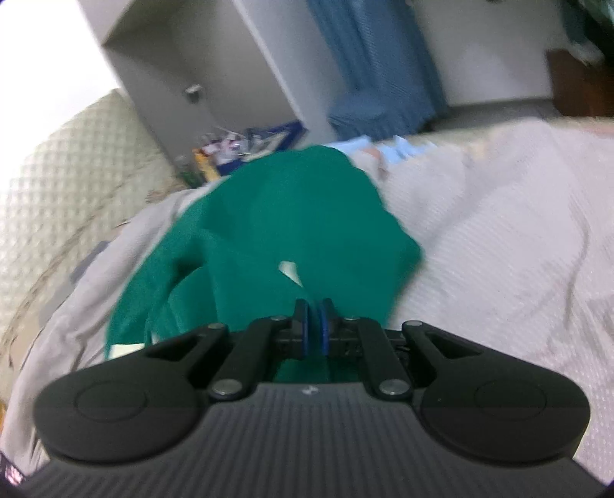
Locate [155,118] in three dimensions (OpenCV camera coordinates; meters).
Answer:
(-0.686, -0.543, 1.049)

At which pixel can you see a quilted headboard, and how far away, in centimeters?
[73,184], 72.6 centimeters

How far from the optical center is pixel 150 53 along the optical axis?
38.69 inches

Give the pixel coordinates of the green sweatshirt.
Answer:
[276, 230]

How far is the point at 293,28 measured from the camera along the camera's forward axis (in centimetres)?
122.6

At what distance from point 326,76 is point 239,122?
0.626 m

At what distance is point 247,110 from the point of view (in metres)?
1.255

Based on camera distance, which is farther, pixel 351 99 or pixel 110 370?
pixel 351 99

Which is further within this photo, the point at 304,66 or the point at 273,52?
the point at 304,66

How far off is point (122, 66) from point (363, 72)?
1479mm

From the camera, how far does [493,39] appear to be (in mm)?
1230

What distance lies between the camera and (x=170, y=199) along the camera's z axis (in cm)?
71.3

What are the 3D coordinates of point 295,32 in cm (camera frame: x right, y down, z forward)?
(-7.4, -112.0, 123.8)

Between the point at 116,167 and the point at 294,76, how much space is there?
89.0 cm

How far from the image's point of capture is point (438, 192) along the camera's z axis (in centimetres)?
31.3

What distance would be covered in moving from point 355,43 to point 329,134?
770 mm

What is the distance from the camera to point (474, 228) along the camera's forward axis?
0.788ft

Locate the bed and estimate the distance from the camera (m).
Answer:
[499, 245], 0.224 m

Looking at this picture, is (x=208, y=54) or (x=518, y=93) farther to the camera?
(x=518, y=93)

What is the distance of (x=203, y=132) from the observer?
50.74 inches
